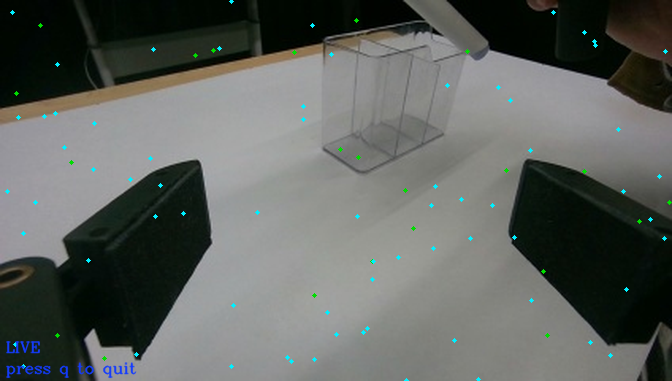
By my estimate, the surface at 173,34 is 65.1 inches from the camera.
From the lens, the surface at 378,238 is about 9.8 inches away.
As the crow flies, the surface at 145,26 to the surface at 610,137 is 80.5 inches.
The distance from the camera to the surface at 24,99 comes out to 58.7 inches.
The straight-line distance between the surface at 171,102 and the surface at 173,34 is 59.8 inches.
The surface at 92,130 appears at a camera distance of 13.9 inches.
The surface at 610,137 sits 15.0 inches from the camera.
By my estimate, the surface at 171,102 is 16.2 inches from the camera.
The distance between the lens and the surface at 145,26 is 69.2 inches.
